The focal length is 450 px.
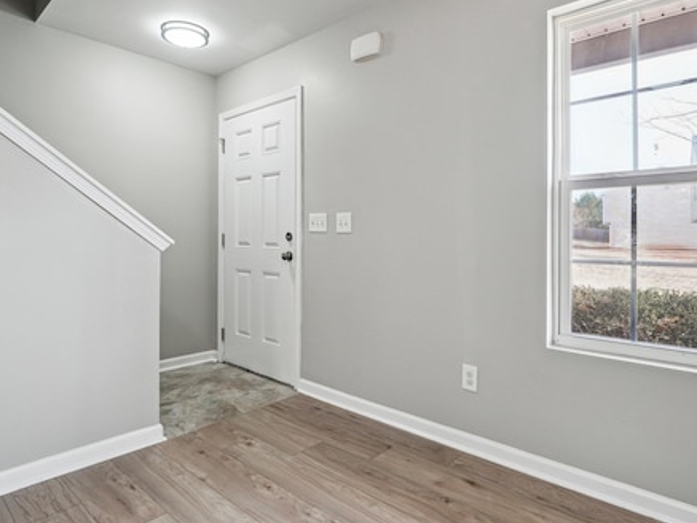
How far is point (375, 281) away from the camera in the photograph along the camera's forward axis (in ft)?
8.64

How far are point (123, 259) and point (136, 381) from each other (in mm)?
615

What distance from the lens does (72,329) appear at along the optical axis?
2.07 metres

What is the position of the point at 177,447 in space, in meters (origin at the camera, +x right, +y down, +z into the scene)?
(-0.85, 0.92, 2.30)

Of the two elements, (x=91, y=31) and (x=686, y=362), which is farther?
(x=91, y=31)

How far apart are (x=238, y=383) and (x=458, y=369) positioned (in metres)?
1.68

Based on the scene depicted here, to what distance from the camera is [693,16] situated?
1661 mm

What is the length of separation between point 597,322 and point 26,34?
3.66m

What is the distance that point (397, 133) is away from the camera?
2.47 meters

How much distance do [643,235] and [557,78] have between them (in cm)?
76

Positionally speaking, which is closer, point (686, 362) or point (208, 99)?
point (686, 362)

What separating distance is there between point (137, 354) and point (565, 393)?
2.00 m

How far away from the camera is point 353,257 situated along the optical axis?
108 inches

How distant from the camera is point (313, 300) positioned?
301 centimetres

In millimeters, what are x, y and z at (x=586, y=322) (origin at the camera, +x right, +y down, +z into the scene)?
(1026, 261, 1952)

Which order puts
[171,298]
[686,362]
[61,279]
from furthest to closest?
[171,298] > [61,279] > [686,362]

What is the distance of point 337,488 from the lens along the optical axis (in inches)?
76.8

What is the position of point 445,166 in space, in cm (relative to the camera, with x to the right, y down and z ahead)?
(50, -49, 227)

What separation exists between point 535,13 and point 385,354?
186 centimetres

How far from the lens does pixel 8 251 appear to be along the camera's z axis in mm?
1887

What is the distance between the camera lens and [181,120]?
11.7 feet

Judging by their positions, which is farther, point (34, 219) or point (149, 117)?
point (149, 117)

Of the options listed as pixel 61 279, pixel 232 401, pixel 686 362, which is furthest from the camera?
pixel 232 401
